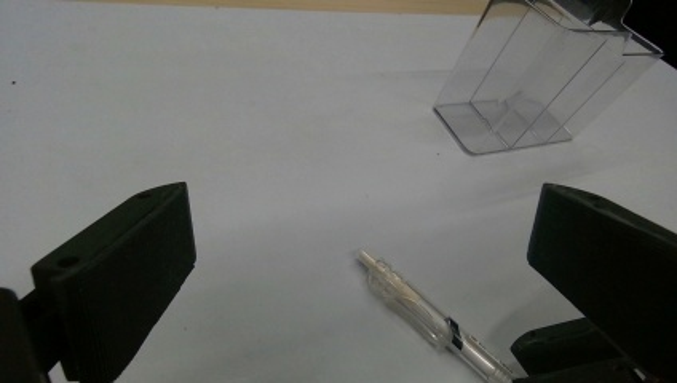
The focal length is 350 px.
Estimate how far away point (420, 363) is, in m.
0.162
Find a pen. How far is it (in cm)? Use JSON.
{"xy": [423, 315], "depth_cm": 17.2}
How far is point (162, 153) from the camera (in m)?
0.201
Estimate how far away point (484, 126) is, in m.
0.292
